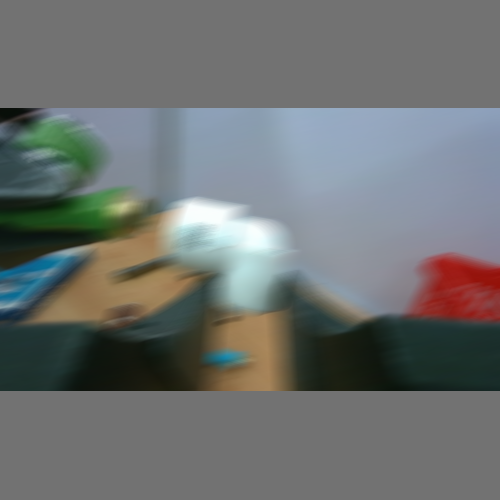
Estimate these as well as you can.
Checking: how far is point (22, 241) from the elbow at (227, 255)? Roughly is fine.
That's roughly 12cm.
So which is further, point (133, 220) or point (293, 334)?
point (133, 220)
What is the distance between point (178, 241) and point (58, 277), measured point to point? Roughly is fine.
roughly 51cm
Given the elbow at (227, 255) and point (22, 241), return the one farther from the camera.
Point (22, 241) is farther.
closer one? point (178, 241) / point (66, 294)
Point (178, 241) is in front.
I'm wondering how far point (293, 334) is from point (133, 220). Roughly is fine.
Roughly 9cm in a straight line.
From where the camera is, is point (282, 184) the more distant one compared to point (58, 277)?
yes
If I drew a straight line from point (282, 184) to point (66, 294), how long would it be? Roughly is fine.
roughly 53cm
